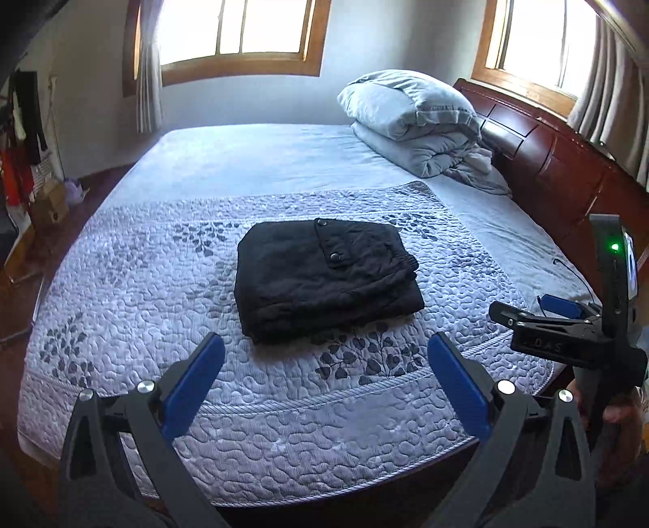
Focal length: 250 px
Give me the depth of pixel (301, 271). (Unit: cm) Round it. Say it as you would aloud.
Answer: Forty-six centimetres
Of pixel (253, 351) and pixel (359, 119), which one is farther from the camera?
Answer: Pixel (359, 119)
Estimate the camera's range to the quilt @ (121, 284). (Unit: cm) Round it. Say it as you would aloud.
Answer: Forty-seven centimetres
Depth reading at the pants @ (324, 276)? (Unit: cm) Round it. Say it as you would aloud.
Answer: Forty-five centimetres
Does pixel (191, 240) lie farther from the camera than pixel (364, 65)?
Answer: No
Tell me the distance from the viewpoint to pixel (140, 251). (Unit: cm) Round it. Say it as you would aloud.
Answer: Fifty-five centimetres
Compute the depth of pixel (455, 264) in camera coordinates. (Unit: cm) Round it. Say it as you would aloud.
Answer: Sixty-three centimetres
